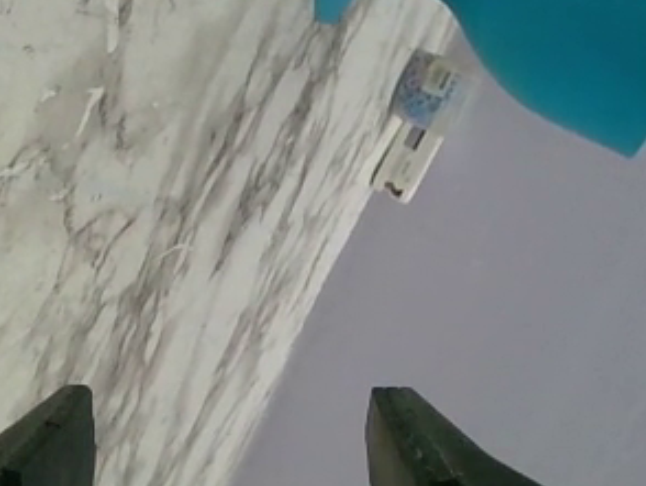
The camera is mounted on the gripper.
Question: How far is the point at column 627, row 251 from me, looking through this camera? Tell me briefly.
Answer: 78.6 centimeters.

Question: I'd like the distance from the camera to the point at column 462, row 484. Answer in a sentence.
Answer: The point at column 462, row 484 sits about 9.6 centimeters away.

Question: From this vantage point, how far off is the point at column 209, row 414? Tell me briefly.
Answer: Looks like 61.9 centimeters.

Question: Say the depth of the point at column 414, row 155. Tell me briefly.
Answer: 77.7 centimeters or so.

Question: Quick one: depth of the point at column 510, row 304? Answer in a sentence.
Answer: I'd say 80.4 centimeters.

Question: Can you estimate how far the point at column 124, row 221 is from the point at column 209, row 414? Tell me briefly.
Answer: About 31.0 centimeters, straight-line.

